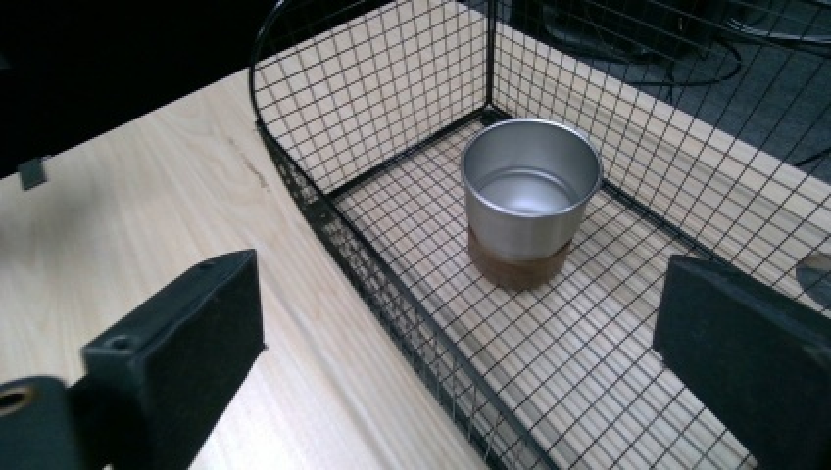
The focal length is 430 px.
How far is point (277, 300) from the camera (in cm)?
31.1
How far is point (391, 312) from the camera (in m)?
0.292
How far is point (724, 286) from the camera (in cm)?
7.0
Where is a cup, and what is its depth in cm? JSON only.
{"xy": [532, 169], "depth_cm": 29.2}
